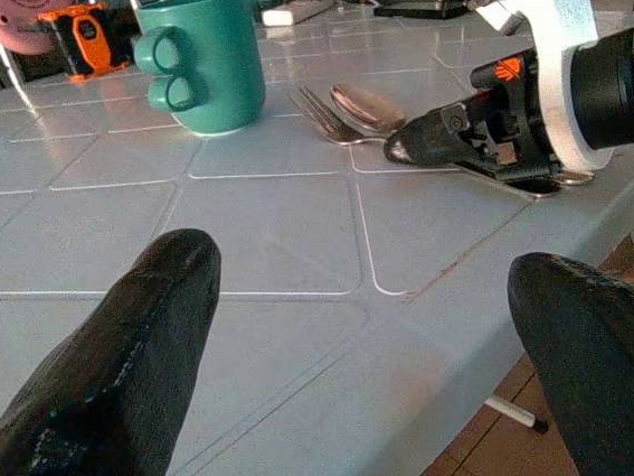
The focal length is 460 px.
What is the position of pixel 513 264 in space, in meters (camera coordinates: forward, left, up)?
(0.098, -0.043, -0.006)

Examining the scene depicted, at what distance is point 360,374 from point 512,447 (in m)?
0.86

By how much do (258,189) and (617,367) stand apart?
22.2cm

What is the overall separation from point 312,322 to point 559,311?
10.5 centimetres

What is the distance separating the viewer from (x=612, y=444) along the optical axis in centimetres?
6.7

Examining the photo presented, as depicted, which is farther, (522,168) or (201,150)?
(201,150)

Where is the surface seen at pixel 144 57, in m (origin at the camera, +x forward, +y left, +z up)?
(0.286, 0.108, 0.113)

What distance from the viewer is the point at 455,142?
22.5cm

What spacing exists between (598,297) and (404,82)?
36.1cm

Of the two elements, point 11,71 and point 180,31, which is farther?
point 11,71

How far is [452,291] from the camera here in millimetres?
177

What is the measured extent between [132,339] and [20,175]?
35.0 centimetres

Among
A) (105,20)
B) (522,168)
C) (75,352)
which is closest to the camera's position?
(75,352)

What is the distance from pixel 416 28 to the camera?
0.59m

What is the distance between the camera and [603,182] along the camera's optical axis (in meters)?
0.22

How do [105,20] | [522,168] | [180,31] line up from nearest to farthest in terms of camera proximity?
[522,168] < [180,31] < [105,20]

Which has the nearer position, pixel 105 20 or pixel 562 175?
pixel 562 175

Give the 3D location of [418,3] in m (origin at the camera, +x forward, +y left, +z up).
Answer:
(0.714, -0.163, 0.375)

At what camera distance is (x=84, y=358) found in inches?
2.44

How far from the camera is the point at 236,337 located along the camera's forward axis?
0.17 meters

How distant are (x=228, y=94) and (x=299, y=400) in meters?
0.24

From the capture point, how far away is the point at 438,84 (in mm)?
381

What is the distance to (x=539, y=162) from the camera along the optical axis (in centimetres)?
20.4
